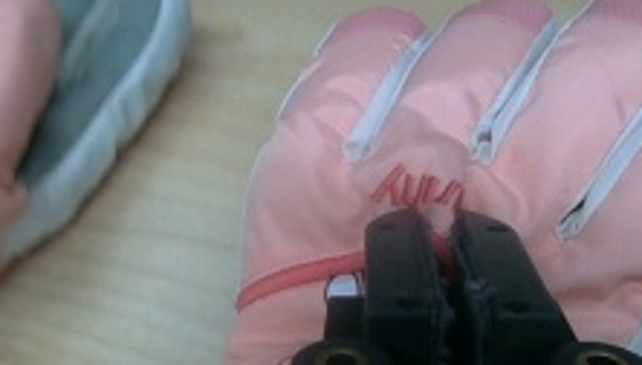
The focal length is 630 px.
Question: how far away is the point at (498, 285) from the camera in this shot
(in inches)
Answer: 3 in

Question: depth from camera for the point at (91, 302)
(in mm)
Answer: 194 mm

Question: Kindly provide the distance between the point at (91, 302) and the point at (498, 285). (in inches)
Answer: 6 in

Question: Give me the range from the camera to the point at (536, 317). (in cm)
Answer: 7 cm

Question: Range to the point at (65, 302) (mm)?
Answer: 194 mm

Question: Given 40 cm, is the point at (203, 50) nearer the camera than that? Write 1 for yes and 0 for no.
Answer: 1

